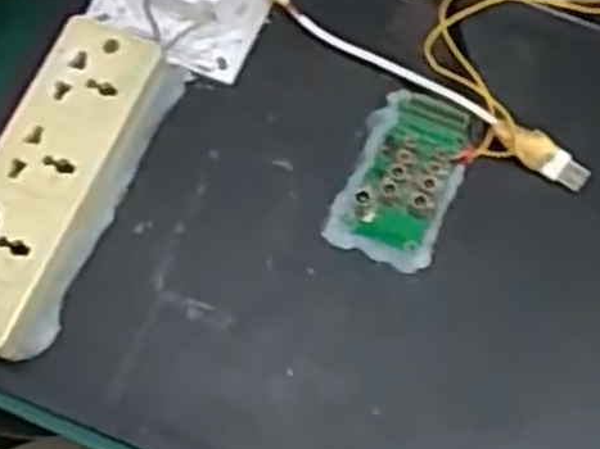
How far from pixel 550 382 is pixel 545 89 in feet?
0.502

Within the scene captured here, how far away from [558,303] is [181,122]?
0.695 feet

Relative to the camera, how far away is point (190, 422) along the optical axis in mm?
455

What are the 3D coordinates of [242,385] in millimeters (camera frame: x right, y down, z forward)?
(-27, 76, 461)

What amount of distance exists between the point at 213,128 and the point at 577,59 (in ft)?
0.636

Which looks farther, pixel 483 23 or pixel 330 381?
pixel 483 23

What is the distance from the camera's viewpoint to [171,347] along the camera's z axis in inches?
18.43

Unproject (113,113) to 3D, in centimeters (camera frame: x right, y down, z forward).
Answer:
(-9.1, -5.4, 48.6)

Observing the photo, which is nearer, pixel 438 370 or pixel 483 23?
pixel 438 370

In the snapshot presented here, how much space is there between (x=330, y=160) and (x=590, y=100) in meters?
0.138

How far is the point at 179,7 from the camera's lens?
530mm

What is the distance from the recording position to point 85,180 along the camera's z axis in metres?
0.473

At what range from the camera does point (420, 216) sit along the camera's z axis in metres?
0.476

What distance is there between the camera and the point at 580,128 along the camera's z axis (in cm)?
49.5

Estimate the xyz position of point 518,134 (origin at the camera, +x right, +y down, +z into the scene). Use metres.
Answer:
(0.108, -0.045, 0.481)

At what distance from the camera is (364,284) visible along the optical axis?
477 millimetres

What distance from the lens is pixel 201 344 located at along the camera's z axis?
469 mm

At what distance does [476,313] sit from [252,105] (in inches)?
6.24

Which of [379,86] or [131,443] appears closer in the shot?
[131,443]

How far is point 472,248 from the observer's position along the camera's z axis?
18.88 inches

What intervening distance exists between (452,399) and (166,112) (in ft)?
0.687
